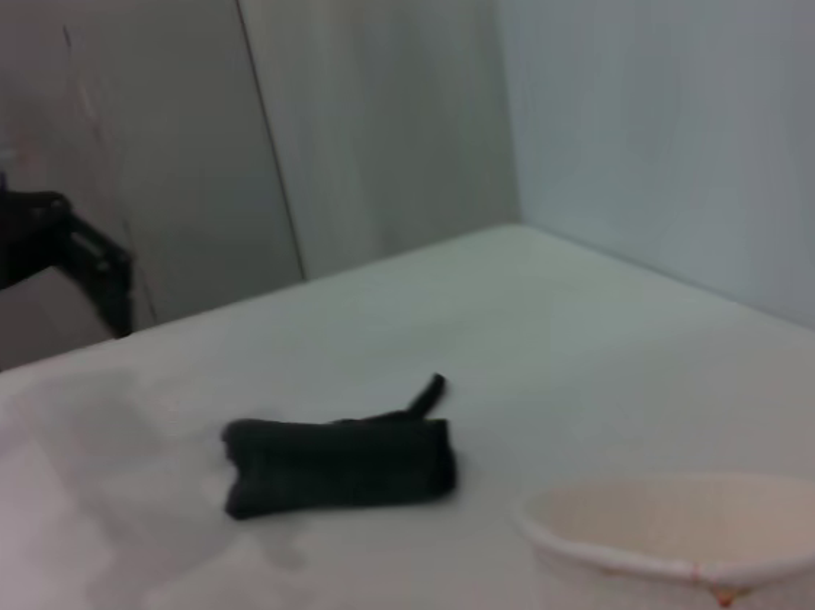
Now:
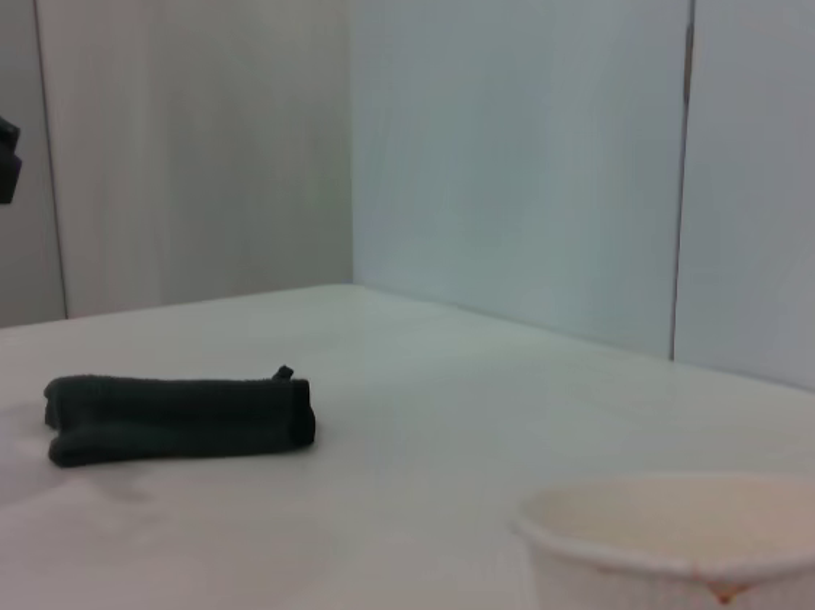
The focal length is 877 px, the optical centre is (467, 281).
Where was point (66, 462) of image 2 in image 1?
[239, 515]
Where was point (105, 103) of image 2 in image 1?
[288, 11]
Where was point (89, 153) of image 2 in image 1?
[282, 59]
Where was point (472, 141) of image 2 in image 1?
[624, 87]
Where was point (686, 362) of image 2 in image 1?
out of view
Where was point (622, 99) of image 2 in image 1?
[782, 52]
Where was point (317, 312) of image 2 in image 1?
[481, 272]
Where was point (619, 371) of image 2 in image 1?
[785, 359]
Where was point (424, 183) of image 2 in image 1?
[579, 127]
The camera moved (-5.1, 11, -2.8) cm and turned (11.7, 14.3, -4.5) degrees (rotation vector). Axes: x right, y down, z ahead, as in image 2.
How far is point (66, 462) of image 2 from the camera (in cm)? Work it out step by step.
Match in image 1: (239, 515)
Lens distortion: small
With the camera's turn undone = (239, 515) rotated by (-11.7, -14.3, 4.5) degrees = (-80, 729)
Parallax in y = 729 - 462 = 267 px
Pixels from centre = 729 - 281 = 448 px
Depth = (focal length * move down - pixels from centre * move ahead) / parallax = (877 * 11 - 448 * (-2.8)) / 267 = (9647 - (-1254.4)) / 267 = 10901.4 / 267 = 40.8 cm
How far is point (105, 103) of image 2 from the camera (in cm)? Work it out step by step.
Match in image 1: (288, 11)
Lens distortion: small
With the camera's turn undone = (288, 11) rotated by (-11.7, -14.3, 4.5) degrees = (72, 162)
Parallax in y = 162 - 103 = 59 px
Pixels from centre = 162 - 281 = -119 px
Depth = (focal length * move down - pixels from centre * move ahead) / parallax = (877 * 11 - (-119) * (-2.8)) / 59 = (9647 - 333.2) / 59 = 9313.8 / 59 = 157.9 cm
